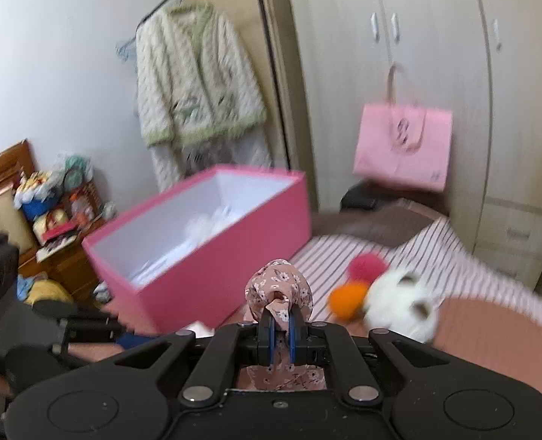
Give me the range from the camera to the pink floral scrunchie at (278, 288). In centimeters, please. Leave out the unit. 12.9
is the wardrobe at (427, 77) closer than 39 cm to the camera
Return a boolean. False
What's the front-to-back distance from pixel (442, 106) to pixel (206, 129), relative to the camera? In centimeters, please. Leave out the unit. 32.8
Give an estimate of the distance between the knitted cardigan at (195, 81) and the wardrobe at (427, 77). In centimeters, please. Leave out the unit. 85.3
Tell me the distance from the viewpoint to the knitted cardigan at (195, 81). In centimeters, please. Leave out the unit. 101.0
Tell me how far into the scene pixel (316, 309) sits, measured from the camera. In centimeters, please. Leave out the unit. 31.8
